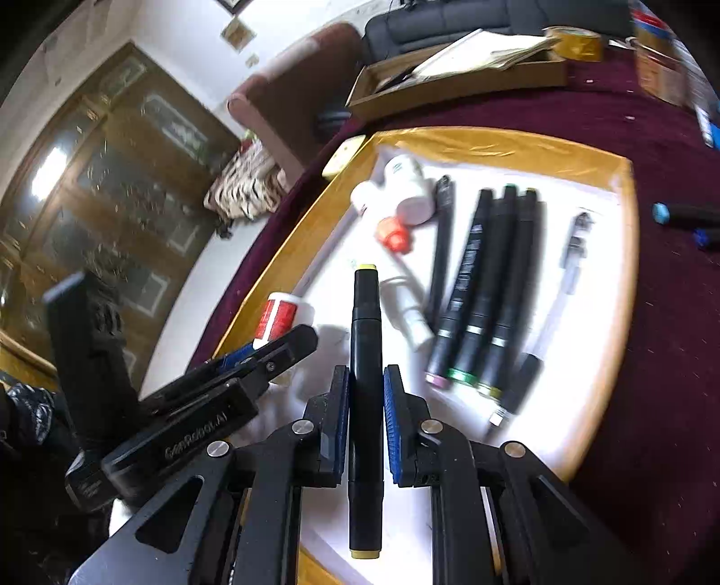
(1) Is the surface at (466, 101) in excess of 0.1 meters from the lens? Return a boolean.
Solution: true
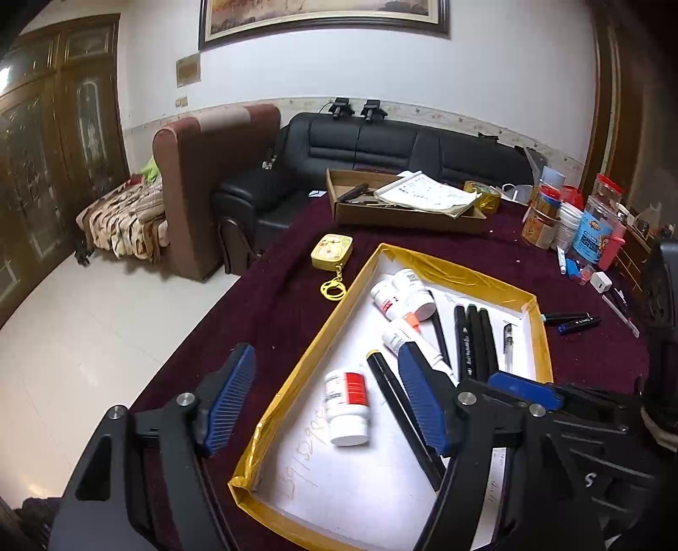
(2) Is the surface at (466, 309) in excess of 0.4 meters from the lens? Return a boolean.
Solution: false
